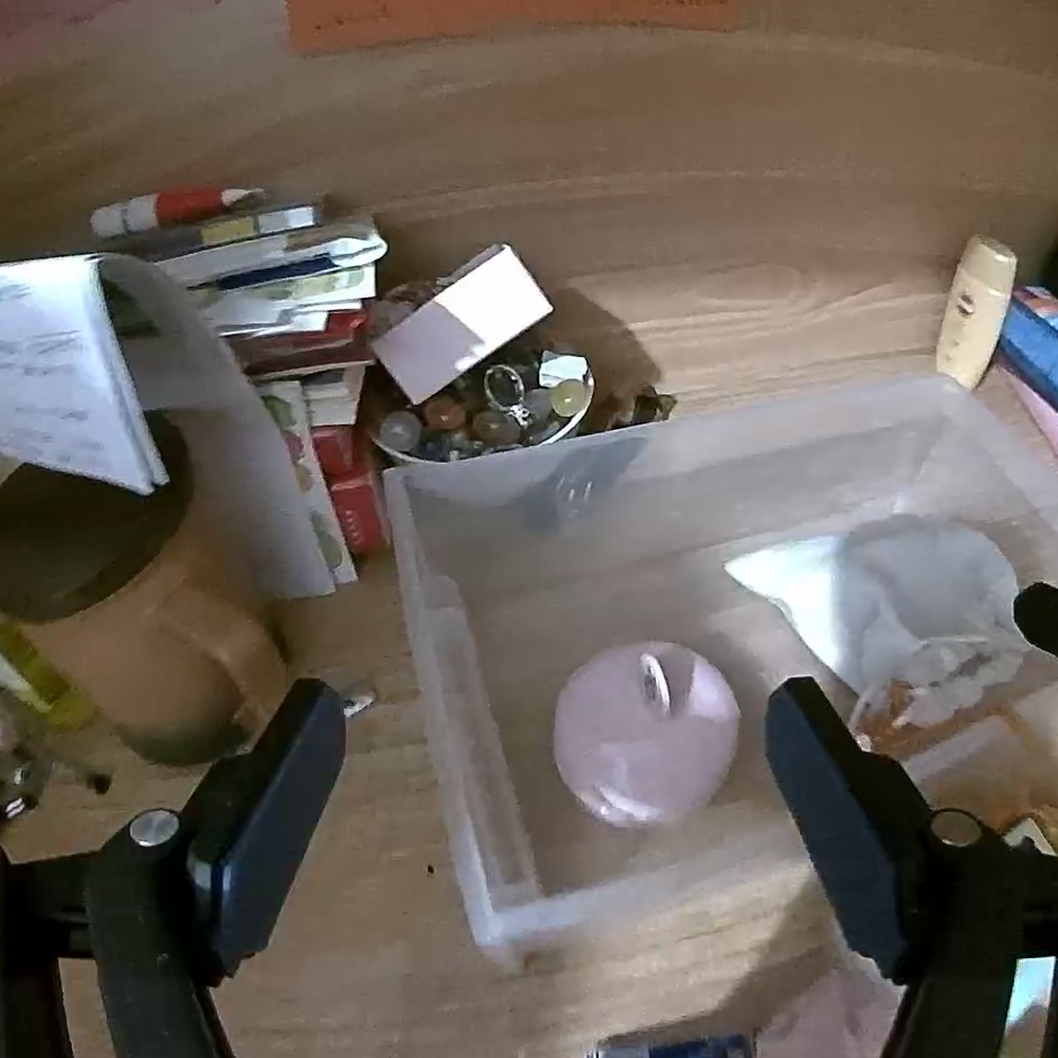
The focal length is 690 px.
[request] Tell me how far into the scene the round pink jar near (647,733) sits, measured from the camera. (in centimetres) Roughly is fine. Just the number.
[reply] 20
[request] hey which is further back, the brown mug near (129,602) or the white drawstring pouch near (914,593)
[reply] white drawstring pouch
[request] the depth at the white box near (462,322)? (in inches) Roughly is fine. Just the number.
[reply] 11
